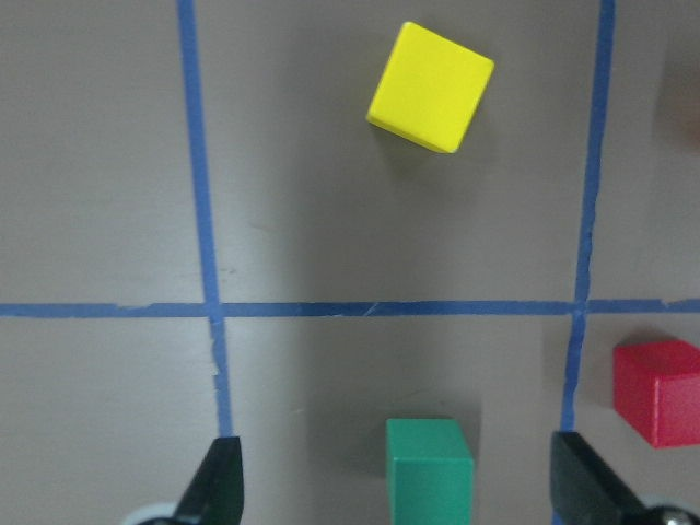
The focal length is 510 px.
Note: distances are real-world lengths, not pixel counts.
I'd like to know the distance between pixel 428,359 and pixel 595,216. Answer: 14.2 cm
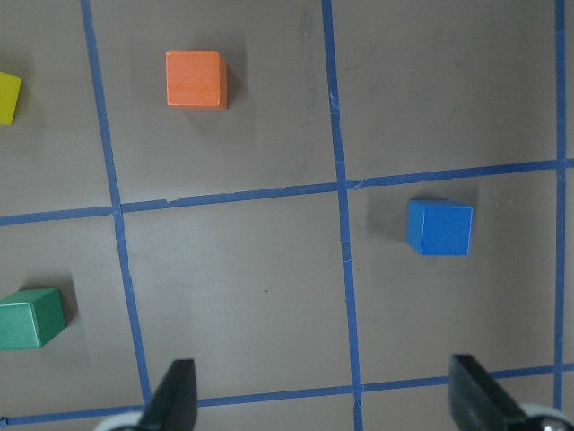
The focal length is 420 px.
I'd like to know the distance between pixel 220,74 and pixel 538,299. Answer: 42.2 cm
